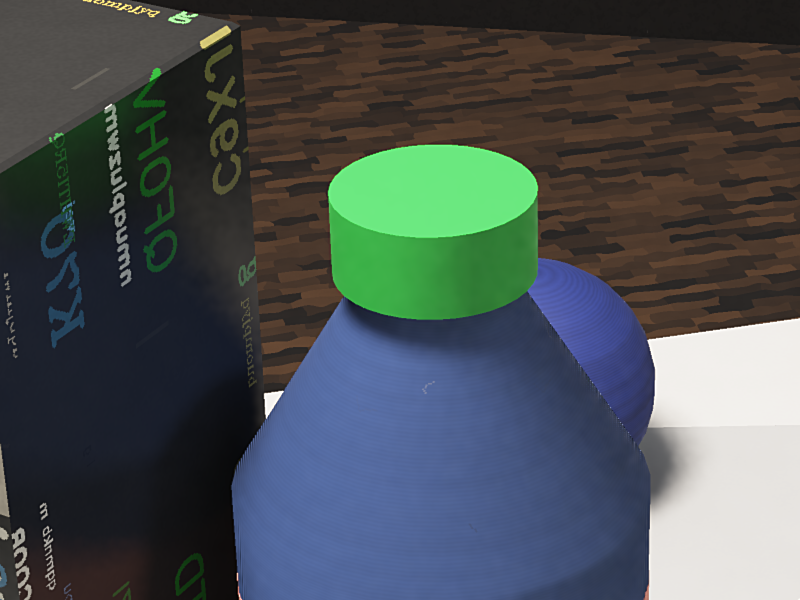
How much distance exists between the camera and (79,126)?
34.8 cm

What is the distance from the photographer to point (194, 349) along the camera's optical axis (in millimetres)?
386

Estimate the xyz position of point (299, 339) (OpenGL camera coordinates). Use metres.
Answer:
(-0.096, -0.038, -2.437)

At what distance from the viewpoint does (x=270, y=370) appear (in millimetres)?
2387

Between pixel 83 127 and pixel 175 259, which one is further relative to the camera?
pixel 175 259

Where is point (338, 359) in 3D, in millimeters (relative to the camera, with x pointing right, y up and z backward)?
(-9, -9, -369)

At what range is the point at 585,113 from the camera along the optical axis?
2.87 meters

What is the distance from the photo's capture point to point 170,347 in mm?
381

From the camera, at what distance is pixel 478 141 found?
2815 millimetres

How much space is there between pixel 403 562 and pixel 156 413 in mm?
47

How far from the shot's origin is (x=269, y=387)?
236.0cm

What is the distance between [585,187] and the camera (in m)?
2.71

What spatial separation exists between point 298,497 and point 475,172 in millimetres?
54

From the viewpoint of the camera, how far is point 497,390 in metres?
0.36

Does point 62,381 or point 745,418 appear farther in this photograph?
point 745,418

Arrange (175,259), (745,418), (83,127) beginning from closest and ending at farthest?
(83,127)
(175,259)
(745,418)

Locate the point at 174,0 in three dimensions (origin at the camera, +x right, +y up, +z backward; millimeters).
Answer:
(-280, 372, -3167)

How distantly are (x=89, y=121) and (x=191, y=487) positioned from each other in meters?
0.07

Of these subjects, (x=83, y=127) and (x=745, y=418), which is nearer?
(x=83, y=127)

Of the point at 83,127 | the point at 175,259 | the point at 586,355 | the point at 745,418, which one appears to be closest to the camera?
the point at 83,127

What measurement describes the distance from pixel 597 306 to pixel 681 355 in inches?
3.54

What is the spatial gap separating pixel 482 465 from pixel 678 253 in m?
2.22

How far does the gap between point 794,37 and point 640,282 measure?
62.5 cm
